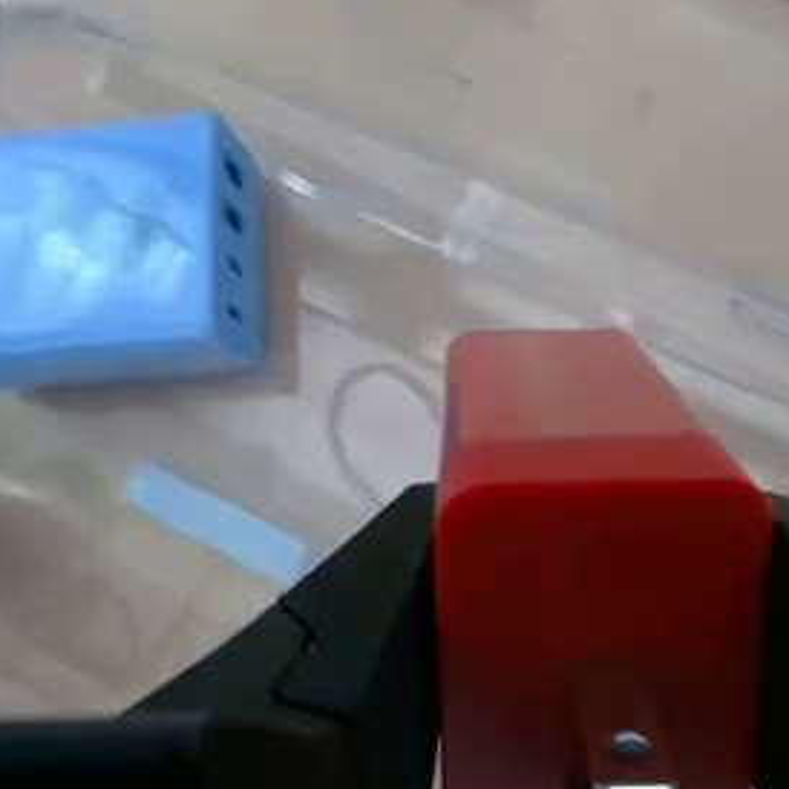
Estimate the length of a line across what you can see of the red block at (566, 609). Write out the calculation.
Actual span ≈ 2.9 cm
Endpoints: (433, 609), (764, 609)
Span in the image = 764 − 433 = 331 px
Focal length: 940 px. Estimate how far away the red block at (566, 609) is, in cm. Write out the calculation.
Depth = focal length × actual span / span in the image = 940 × 2.9 / 331 = 8.2 cm
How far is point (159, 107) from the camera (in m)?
0.208
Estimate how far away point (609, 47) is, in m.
0.201
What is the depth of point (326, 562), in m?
0.081
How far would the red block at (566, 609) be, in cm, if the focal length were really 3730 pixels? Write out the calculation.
Depth = focal length × actual span / span in the image = 3730 × 2.9 / 331 = 32.7 cm
